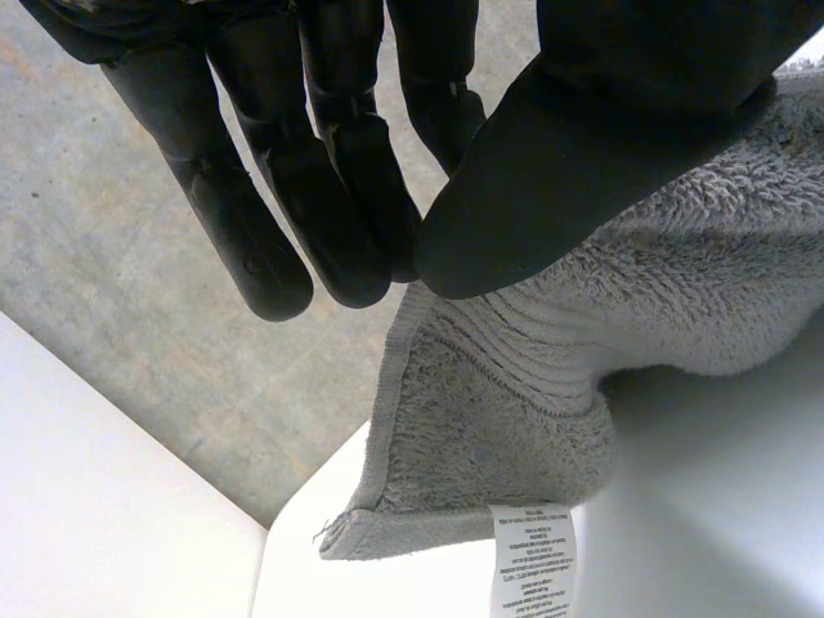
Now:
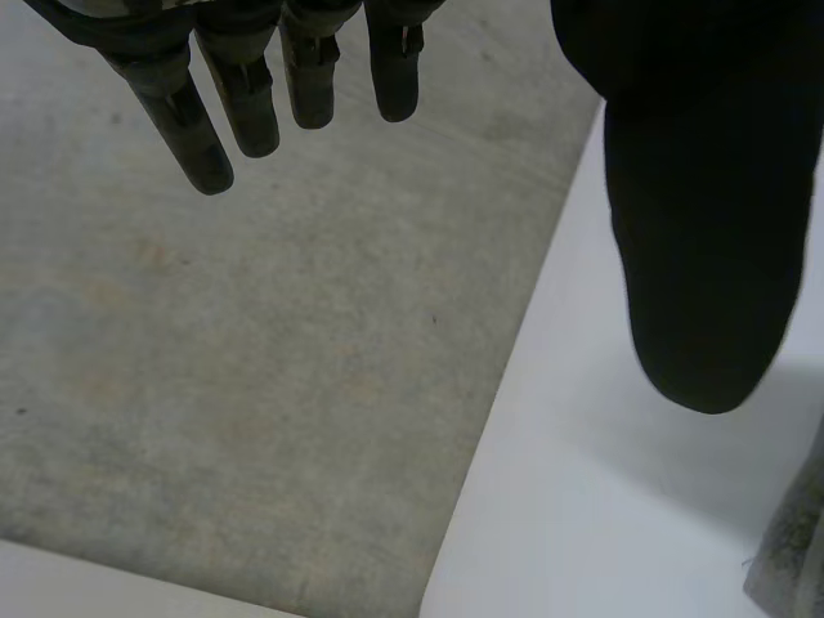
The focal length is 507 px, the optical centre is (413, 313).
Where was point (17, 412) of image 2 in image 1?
[30, 194]
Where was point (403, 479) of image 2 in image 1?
[318, 395]
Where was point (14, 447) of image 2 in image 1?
[17, 221]
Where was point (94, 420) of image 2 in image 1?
[91, 230]
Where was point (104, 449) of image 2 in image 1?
[88, 257]
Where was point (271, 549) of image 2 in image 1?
[186, 400]
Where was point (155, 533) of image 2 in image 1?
[98, 344]
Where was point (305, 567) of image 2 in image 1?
[207, 428]
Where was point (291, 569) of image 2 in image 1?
[195, 425]
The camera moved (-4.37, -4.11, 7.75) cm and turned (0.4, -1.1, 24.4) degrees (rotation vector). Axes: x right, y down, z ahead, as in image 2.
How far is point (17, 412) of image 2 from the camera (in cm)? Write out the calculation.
In image 1: (30, 194)
Lens distortion: small
With the camera's turn undone = (30, 194) rotated by (-0.4, 1.1, -24.4) degrees = (31, 363)
Shift in y = 363 - 412 = -49 px
Pixels from centre = 363 - 313 = 50 px
Depth = (focal length * move down - pixels from centre * move ahead) / shift = (507 * (-4.11) - 50 * 7.75) / (-49) = (-2083.77 - 387.5) / (-49) = -2471.27 / (-49) = 50.4 cm
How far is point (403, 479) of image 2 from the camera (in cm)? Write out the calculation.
In image 1: (318, 395)
Lens distortion: small
With the camera's turn undone = (318, 395) rotated by (-0.4, 1.1, -24.4) degrees = (371, 428)
Shift in y = 428 - 479 = -51 px
Pixels from centre = 428 - 313 = 115 px
Depth = (focal length * move down - pixels from centre * move ahead) / shift = (507 * (-4.11) - 115 * 7.75) / (-51) = (-2083.77 - 891.25) / (-51) = -2975.02 / (-51) = 58.3 cm
